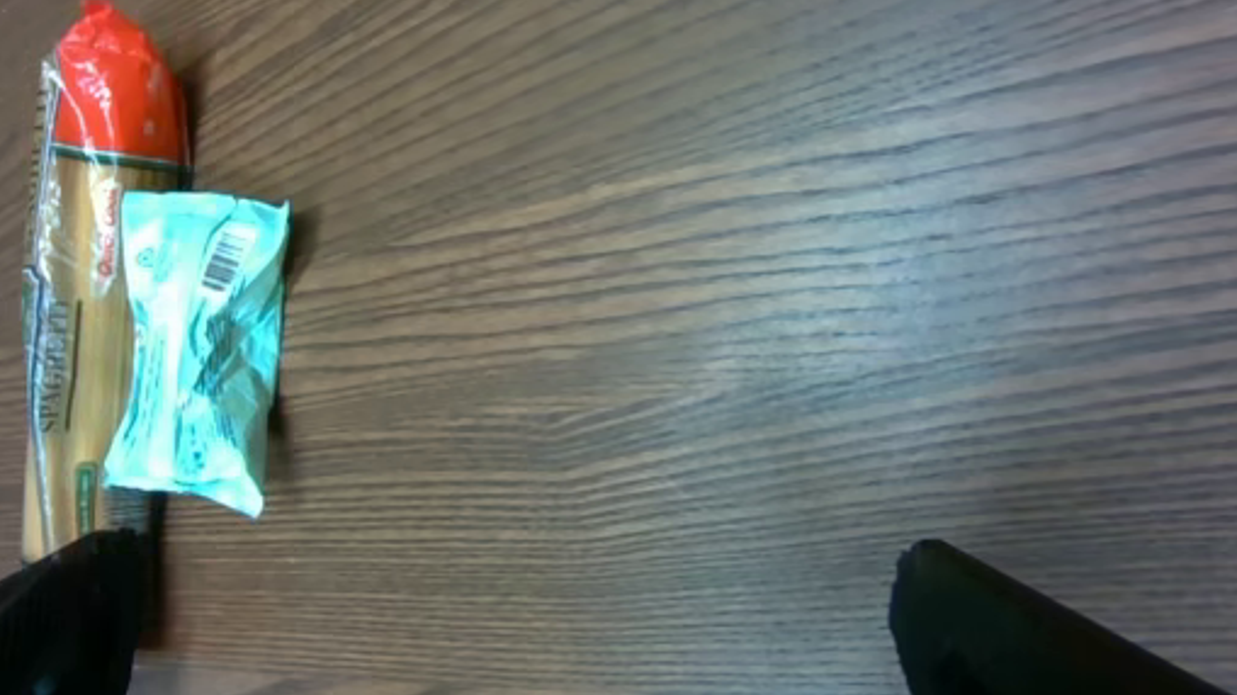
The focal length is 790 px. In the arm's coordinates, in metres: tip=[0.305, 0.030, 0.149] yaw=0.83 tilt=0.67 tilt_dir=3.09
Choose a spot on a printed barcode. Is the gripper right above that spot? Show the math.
Printed barcode: pixel (222, 268)
Where the gripper would land: (758, 438)
Offset right in the image ≈ -0.196 m
Offset up in the image ≈ 0.057 m
Image right, in the arm's axes = (cos(yaw), sin(yaw)) = (cos(0.83), sin(0.83)) = (0.675, 0.738)
Image up, in the arm's axes = (-sin(yaw), cos(yaw)) = (-0.738, 0.675)
Move = offset right × image right + offset up × image up = -0.196 × (0.675, 0.738) + 0.057 × (-0.738, 0.675) = (-0.174, -0.106) m
New position = tip + move = (0.305, 0.030) + (-0.174, -0.106) = (0.131, -0.076) m
Distance to move = √((-0.174)² + (-0.106)²) = 0.204 m
Lined up (within 0.02 m)? 0.204 ≥ 0.02, so no
